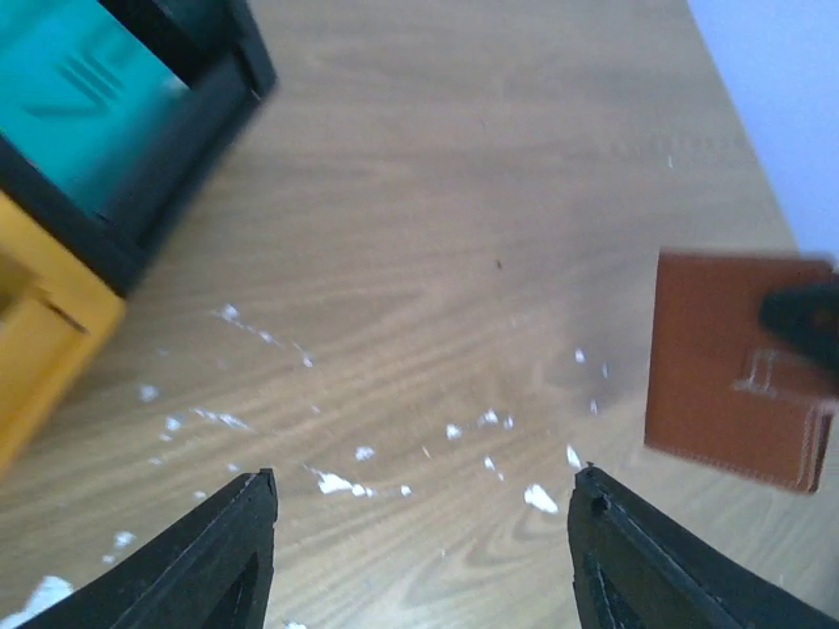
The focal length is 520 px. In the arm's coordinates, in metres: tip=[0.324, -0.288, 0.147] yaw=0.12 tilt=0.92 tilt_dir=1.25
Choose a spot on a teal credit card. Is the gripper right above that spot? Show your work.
Teal credit card: at (88, 95)
Going straight down, the gripper lands at: (258, 508)
Offset right in the image ≈ -0.085 m
Offset up in the image ≈ 0.148 m
Image right, in the arm's axes = (cos(yaw), sin(yaw)) = (cos(0.12), sin(0.12)) = (0.993, 0.120)
Image up, in the arm's axes = (-sin(yaw), cos(yaw)) = (-0.120, 0.993)
Move = offset right · image right + offset up · image up = -0.085 · (0.993, 0.120) + 0.148 · (-0.120, 0.993) = (-0.102, 0.137) m
Goal = tip + move = (0.324, -0.288) + (-0.102, 0.137) = (0.222, -0.151) m
Length of the move = √((-0.102)² + 0.137²) = 0.171 m
Lined up (within 0.02 m)? 0.171 ≥ 0.02, so no
